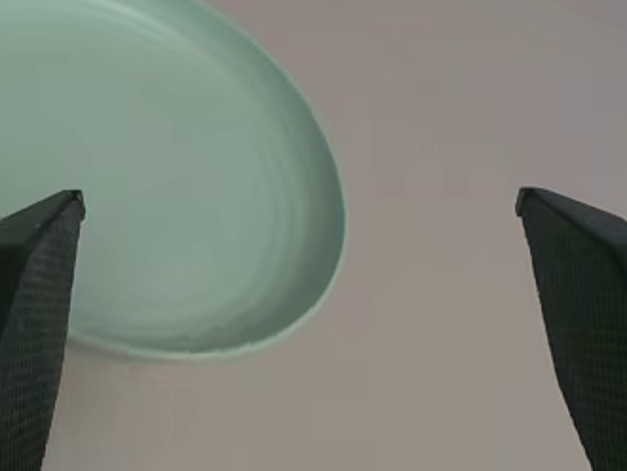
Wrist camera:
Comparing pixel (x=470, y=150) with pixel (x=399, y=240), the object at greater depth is pixel (x=470, y=150).
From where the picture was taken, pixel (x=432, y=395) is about 11.7 inches away.
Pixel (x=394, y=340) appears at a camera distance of 11.9 inches.
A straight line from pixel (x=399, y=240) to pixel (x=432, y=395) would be 2.8 inches long.
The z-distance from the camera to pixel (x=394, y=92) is 16.0 inches.
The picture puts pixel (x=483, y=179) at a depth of 15.8 inches.
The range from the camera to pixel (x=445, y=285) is 13.2 inches.
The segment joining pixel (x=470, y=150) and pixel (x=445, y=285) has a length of 4.1 inches.
